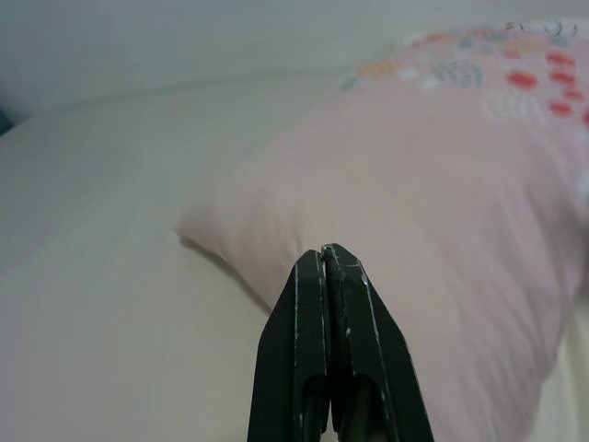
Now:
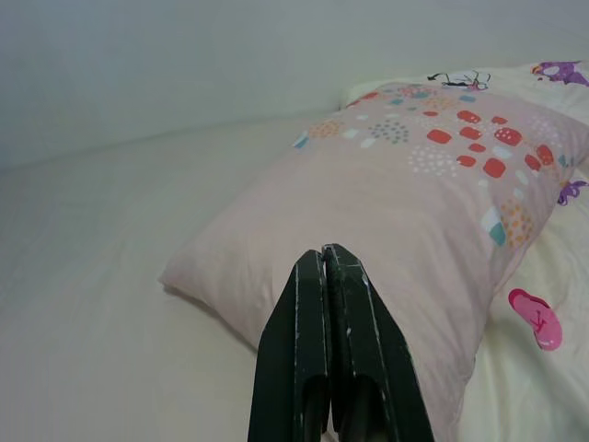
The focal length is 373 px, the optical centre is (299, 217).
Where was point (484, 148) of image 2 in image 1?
[582, 96]
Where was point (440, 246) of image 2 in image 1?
[521, 209]
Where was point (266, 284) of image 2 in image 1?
[293, 239]
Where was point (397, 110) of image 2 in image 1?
[468, 52]
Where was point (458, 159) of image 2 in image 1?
[548, 107]
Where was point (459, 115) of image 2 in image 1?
[548, 58]
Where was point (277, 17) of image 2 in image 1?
out of view
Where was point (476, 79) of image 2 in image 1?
[560, 30]
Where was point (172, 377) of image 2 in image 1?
[181, 338]
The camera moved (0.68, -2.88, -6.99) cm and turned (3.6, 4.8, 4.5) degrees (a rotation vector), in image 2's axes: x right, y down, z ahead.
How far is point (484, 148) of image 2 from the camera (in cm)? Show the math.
Match in image 1: (582, 96)
Lens distortion: small
Corrected for the turn = (582, 96) rotated by (-3.6, -4.8, -4.5) degrees = (522, 108)
Disparity in y = 108 - 148 = -40 px
Pixels from centre = 108 - 217 = -109 px
Depth = (focal length * move down - pixels from centre * move ahead) / disparity = (373 * (-2.88) - (-109) * (-6.99)) / (-40) = (-1074.24 - 761.91) / (-40) = -1836.15 / (-40) = 45.9 cm
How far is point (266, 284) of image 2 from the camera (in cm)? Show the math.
Match in image 1: (293, 239)
Lens distortion: small
Corrected for the turn = (293, 239) rotated by (-3.6, -4.8, -4.5) degrees = (264, 264)
Disparity in y = 264 - 284 = -20 px
Pixels from centre = 264 - 217 = 47 px
Depth = (focal length * move down - pixels from centre * move ahead) / disparity = (373 * (-2.88) - 47 * (-6.99)) / (-20) = (-1074.24 - (-328.53)) / (-20) = -745.71 / (-20) = 37.3 cm
